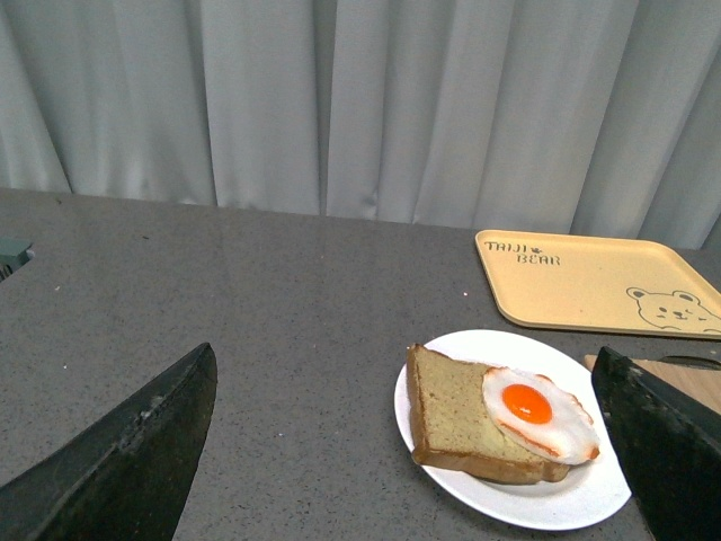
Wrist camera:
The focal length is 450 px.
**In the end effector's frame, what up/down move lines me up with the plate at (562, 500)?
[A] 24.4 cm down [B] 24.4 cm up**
A

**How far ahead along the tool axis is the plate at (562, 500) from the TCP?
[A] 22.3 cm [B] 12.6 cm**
B

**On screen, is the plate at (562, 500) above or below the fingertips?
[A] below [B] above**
A

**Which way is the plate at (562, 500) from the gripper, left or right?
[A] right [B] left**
A

